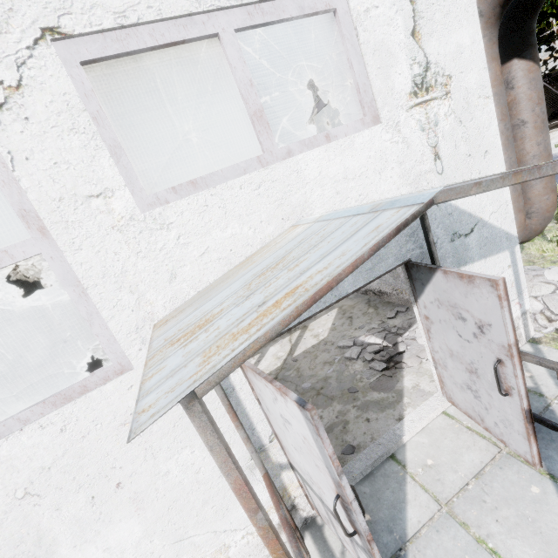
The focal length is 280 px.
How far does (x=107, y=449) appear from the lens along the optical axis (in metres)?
2.44

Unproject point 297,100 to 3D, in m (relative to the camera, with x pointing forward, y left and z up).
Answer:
(6.90, -0.46, 4.41)

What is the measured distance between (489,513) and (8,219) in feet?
53.1

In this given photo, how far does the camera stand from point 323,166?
9.49ft

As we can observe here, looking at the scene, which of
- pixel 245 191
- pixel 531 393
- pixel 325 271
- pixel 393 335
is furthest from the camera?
pixel 393 335

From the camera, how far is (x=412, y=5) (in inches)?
121

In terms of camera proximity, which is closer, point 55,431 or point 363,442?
point 55,431

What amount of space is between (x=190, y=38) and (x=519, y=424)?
15.6 feet

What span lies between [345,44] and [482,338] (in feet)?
10.8

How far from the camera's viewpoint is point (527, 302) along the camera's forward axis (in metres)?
4.41

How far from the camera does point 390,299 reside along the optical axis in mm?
7258

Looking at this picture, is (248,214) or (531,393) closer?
(248,214)

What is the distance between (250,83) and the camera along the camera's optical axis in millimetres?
2578

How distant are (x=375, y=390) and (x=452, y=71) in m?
4.58

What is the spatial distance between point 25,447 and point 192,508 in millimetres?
1589

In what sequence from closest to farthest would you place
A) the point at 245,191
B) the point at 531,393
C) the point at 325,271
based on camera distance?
the point at 325,271 < the point at 245,191 < the point at 531,393

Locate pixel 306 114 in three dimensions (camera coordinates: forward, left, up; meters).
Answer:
(6.91, -0.68, 4.07)

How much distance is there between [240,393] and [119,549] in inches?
67.9

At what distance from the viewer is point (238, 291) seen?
180 cm

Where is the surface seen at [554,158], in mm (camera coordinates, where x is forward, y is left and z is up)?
(14984, -14820, 6485)

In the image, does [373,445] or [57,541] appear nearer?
[57,541]

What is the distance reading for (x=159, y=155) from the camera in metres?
11.3

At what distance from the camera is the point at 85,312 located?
2.30 m
